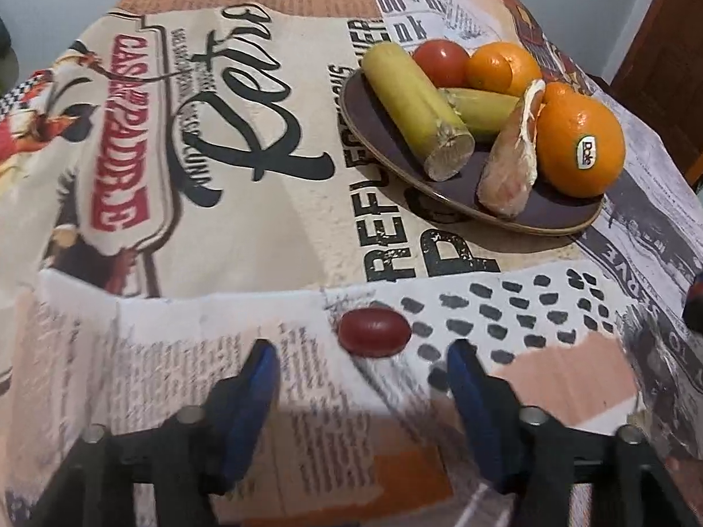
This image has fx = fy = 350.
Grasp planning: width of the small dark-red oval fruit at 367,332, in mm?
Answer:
20 mm wide.
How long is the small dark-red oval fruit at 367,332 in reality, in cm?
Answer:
2.9 cm, roughly.
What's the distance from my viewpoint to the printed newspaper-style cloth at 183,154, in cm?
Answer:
About 18.3 cm.
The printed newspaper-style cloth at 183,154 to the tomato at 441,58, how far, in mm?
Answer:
I'd say 187 mm.
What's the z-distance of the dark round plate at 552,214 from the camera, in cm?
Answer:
Close to 18.9 cm.
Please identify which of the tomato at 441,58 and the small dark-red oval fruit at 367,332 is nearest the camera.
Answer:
The small dark-red oval fruit.
